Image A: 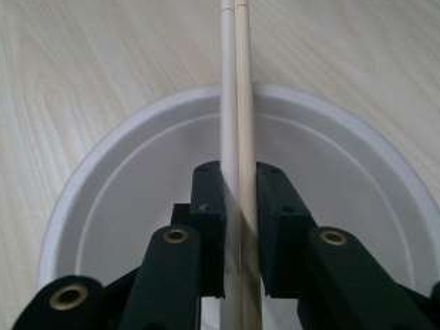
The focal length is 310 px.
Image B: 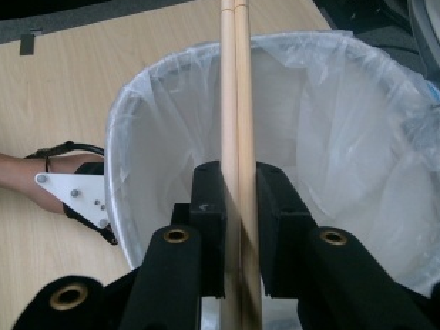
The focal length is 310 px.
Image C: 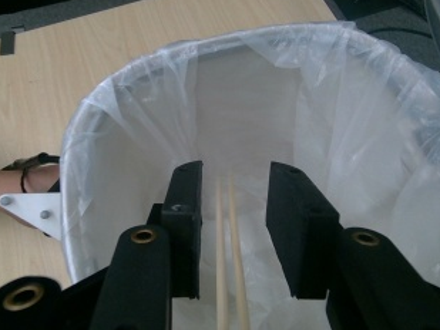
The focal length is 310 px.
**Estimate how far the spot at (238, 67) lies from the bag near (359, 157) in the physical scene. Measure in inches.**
4.1 inches.

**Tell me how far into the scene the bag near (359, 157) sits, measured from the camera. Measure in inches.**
8.7 inches.

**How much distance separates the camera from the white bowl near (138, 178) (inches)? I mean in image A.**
5.0 inches.

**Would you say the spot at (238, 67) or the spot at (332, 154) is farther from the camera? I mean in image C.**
The spot at (332, 154).

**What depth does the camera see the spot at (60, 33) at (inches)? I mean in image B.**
20.2 inches.

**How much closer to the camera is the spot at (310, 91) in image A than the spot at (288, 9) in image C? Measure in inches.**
13.6 inches.

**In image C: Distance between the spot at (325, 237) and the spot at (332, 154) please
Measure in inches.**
7.1 inches.

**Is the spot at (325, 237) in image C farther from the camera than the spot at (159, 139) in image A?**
No.

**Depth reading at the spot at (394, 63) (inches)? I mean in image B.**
8.6 inches.

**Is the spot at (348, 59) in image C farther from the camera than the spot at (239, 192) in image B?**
Yes.

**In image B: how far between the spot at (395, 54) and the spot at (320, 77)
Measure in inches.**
56.0 inches.

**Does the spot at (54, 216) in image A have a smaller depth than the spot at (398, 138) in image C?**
Yes.

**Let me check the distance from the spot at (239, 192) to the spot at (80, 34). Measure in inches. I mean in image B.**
21.2 inches.

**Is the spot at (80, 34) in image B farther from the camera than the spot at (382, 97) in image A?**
Yes.

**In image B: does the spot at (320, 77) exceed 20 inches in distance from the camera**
No.

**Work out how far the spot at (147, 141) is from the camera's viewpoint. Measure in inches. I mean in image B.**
8.4 inches.

